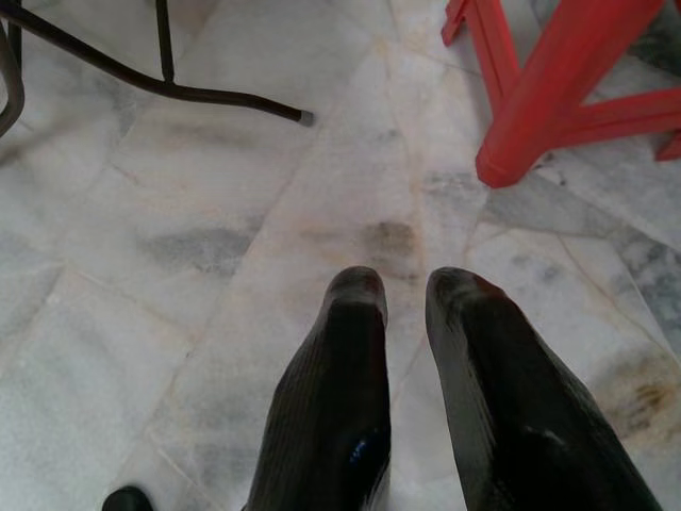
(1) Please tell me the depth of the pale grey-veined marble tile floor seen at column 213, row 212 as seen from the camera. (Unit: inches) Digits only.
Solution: 29.4
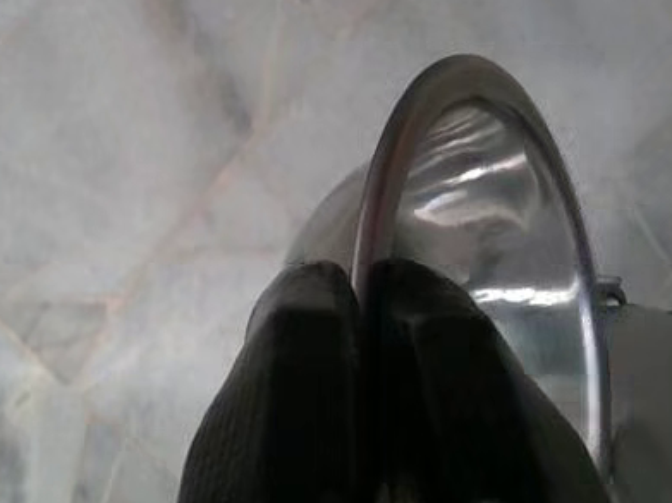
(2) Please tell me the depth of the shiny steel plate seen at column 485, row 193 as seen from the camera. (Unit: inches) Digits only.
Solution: 7.1
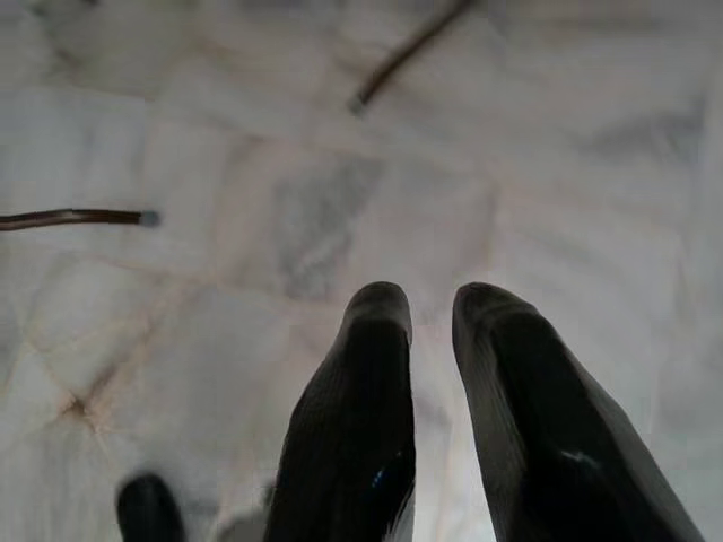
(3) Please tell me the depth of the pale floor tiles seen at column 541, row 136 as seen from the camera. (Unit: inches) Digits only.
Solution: 31.4
